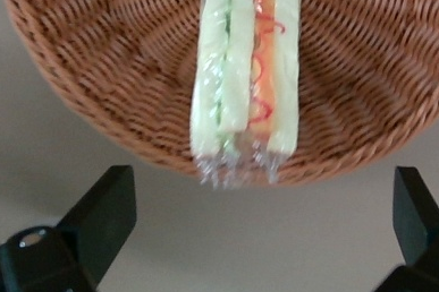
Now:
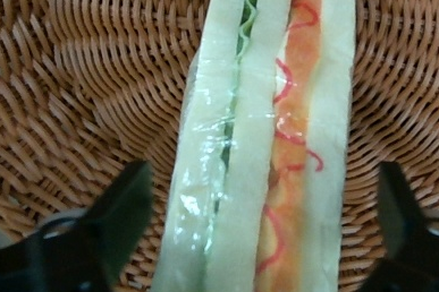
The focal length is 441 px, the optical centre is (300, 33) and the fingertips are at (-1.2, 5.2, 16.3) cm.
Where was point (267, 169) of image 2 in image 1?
[252, 34]
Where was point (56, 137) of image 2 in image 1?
[118, 65]
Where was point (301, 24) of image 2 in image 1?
out of view
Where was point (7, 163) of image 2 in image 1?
[90, 79]
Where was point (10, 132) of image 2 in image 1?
[89, 60]
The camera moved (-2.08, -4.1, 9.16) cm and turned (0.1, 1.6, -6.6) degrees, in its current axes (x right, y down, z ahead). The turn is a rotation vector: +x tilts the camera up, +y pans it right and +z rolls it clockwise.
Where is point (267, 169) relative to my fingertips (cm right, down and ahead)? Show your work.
Same point in image 1: (252, 34)
Lens distortion: small
Without the rotation = (252, 34) rotated by (-0.1, -1.6, 6.6) degrees = (240, 29)
Shift in y = 29 − 169 = -140 px
Pixels from centre = 29 − 33 = -4 px
Depth = (focal length × move down − pixels from centre × move ahead) / shift = (441 × (-4.1) − (-4) × 9.16) / (-140) = (-1808.1 − (-36.64)) / (-140) = -1771.46 / (-140) = 12.7 cm
Right of the camera = (x − centre x) × depth / focal length = (267 − 300) × 12.7 / 441 = -1.0 cm
Down from the camera = (y − centre y) × depth / focal length = (169 − 33) × 12.7 / 441 = 3.9 cm
From the fingertips = (right, down, depth) − fingertips = (-1.0, 3.9, 12.7) − (-1.2, 5.2, 16.3) = (0.2, -1.3, -3.6) cm
Would the fingertips close on that exact spot? no
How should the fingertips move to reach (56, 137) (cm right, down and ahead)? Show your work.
Same point in image 1: (118, 65)
Lens distortion: small
Without the rotation = (118, 65) rotated by (-0.1, -1.6, 6.6) degrees = (101, 44)
Shift in y = 44 − 137 = -93 px
Pixels from centre = 44 − 33 = 11 px
Depth = (focal length × move down − pixels from centre × move ahead) / shift = (441 × (-4.1) − 11 × 9.16) / (-93) = (-1808.1 − 100.76) / (-93) = -1908.86 / (-93) = 20.5 cm
Right of the camera = (x − centre x) × depth / focal length = (56 − 300) × 20.5 / 441 = -11.3 cm
Down from the camera = (y − centre y) × depth / focal length = (137 − 33) × 20.5 / 441 = 4.8 cm
From the fingertips = (right, down, depth) − fingertips = (-11.3, 4.8, 20.5) − (-1.2, 5.2, 16.3) = (-10.1, -0.4, 4.2) cm
Would the fingertips close on that exact spot? no
